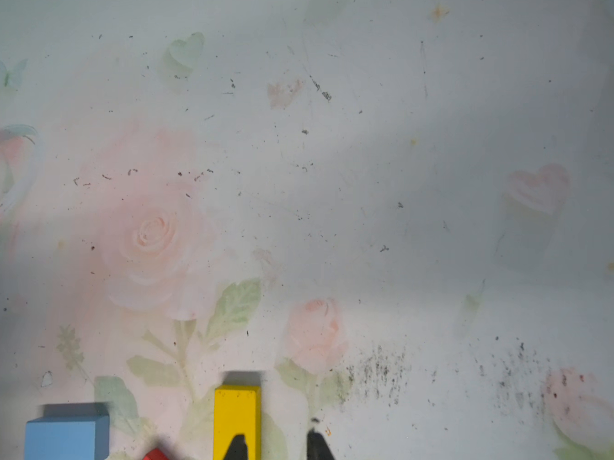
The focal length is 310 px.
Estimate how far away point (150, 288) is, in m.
0.249
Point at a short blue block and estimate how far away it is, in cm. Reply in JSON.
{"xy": [62, 440], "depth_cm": 22.6}
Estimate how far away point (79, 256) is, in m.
0.267
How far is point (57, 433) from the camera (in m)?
0.227
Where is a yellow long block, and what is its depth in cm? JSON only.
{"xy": [239, 400], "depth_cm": 20.7}
